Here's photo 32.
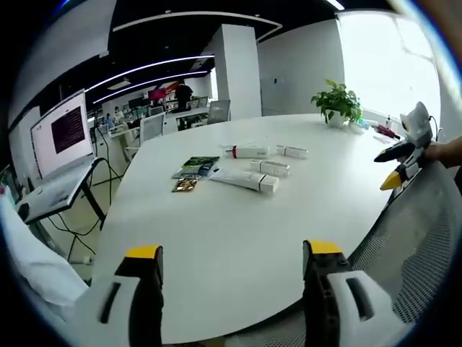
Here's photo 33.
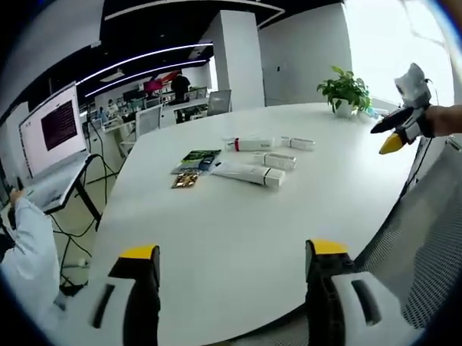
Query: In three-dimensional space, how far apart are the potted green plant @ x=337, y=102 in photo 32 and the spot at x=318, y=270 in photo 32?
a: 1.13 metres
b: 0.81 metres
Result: a
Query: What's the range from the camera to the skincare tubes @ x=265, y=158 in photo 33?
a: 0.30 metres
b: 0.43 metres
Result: b
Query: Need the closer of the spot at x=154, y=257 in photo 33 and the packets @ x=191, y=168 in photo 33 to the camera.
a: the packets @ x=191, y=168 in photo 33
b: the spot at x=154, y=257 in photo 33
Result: b
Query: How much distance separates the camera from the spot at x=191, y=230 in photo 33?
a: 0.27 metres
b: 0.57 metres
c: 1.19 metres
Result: a
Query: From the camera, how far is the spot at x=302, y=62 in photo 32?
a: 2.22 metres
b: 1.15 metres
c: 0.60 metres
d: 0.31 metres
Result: a
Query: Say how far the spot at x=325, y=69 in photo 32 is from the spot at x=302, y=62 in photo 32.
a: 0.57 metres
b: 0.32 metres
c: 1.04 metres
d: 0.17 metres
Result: a
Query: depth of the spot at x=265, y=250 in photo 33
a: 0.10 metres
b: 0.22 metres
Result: b
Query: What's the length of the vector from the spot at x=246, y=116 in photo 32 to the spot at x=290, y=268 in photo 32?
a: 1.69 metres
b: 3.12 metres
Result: b
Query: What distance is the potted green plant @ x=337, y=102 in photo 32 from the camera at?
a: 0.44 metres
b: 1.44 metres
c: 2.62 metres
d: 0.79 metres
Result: d
